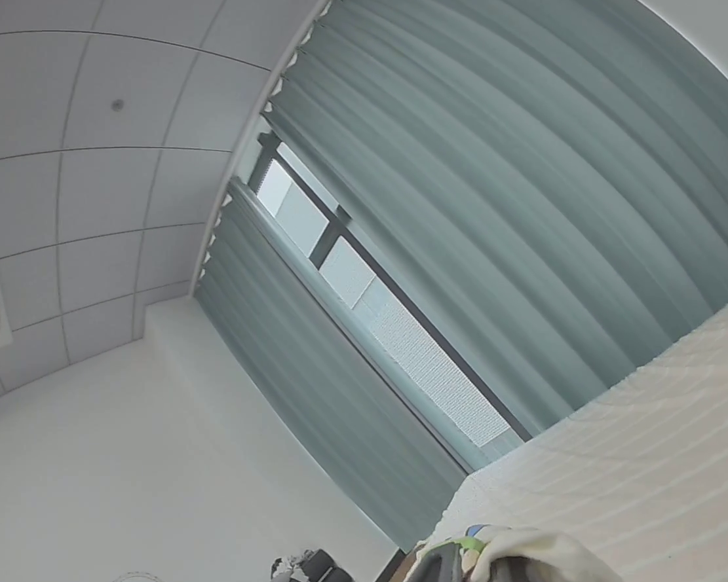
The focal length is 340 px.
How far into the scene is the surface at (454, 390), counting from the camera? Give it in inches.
Approx. 70in

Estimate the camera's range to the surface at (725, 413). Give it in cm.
Approx. 37cm

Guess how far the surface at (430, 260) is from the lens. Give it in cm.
Approx. 167cm

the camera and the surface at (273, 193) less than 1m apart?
No

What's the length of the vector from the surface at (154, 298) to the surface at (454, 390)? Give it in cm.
Approx. 265cm

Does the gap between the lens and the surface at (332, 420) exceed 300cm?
No

